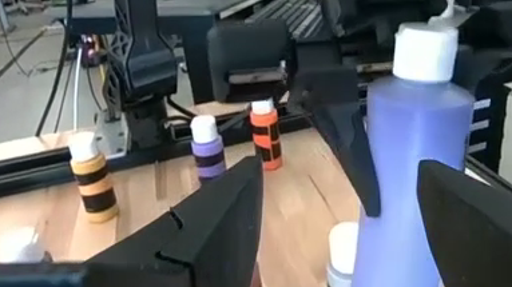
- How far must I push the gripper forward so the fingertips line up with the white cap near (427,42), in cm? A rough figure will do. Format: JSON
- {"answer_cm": 9}
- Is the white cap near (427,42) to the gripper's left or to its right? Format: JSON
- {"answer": "right"}
